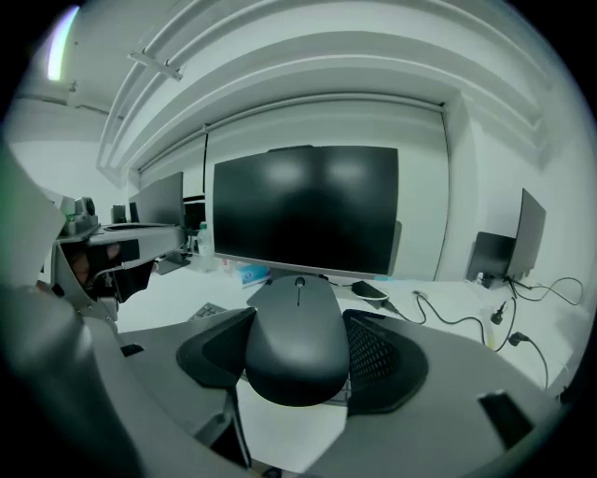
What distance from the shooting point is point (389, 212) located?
0.932 ft

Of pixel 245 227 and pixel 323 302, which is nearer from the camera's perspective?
pixel 323 302

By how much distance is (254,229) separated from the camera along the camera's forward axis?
38.3cm

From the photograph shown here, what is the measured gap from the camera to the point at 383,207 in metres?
0.286

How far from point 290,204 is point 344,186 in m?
0.137

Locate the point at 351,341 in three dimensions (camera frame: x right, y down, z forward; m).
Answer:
(0.031, 0.061, 0.072)

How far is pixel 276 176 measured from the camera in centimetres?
34.1

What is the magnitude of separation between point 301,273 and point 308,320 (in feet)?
1.200

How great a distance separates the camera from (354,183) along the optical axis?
295 mm

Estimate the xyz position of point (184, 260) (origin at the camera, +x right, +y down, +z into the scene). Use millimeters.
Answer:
(-629, 110, 635)

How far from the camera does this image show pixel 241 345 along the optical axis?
0.066m

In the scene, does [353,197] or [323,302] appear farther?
[353,197]

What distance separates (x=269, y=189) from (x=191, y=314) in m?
0.408

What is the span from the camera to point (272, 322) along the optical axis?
77mm

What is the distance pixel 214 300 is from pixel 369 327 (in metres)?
0.471

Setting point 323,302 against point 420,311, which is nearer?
point 323,302

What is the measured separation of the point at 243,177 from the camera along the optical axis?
0.367 meters

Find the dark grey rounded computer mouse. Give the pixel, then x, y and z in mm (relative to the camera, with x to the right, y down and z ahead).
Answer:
(297,334), at (-2, 52, 69)
